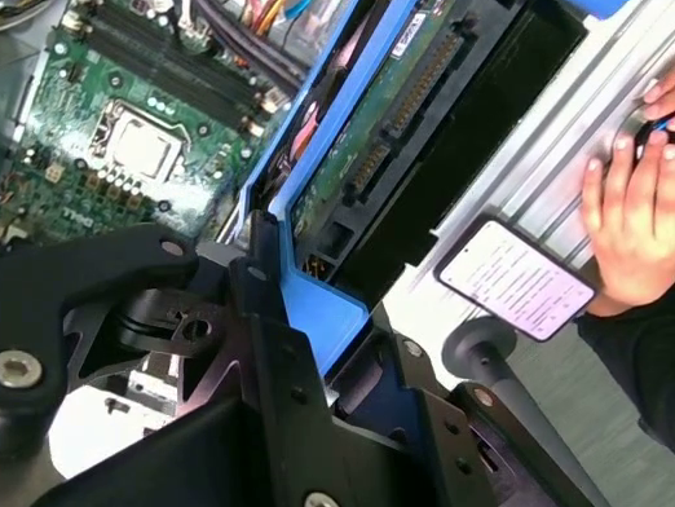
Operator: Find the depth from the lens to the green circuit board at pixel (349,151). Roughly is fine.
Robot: 5 inches
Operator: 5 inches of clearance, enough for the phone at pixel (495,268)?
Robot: yes
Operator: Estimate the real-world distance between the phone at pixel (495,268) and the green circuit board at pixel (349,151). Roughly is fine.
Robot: 16 inches
